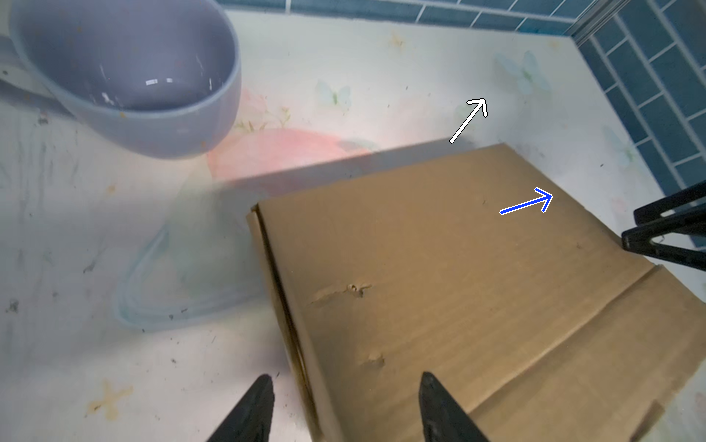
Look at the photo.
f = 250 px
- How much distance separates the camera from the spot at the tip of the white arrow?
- The depth is 37.5 cm.
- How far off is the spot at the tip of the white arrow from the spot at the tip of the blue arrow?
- It comes to 21.8 cm.
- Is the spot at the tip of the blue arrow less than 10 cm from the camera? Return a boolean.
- False
